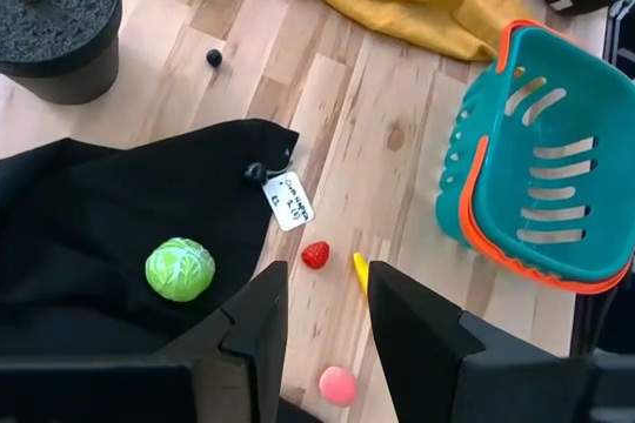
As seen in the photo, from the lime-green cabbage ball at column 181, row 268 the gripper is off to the right.
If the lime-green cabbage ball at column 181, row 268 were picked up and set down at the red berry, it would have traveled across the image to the right.
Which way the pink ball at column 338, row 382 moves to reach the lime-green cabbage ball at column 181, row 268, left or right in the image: left.
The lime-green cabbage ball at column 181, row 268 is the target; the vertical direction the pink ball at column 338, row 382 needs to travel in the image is up.
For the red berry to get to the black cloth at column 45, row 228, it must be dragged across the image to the left.
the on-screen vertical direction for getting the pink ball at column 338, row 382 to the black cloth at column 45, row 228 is up
